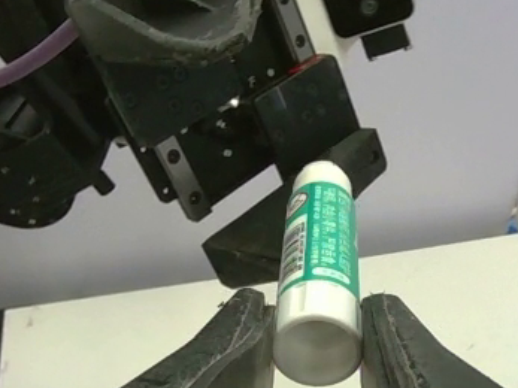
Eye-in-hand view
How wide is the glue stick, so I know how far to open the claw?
1.7 cm

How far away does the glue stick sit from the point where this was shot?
13.7 cm

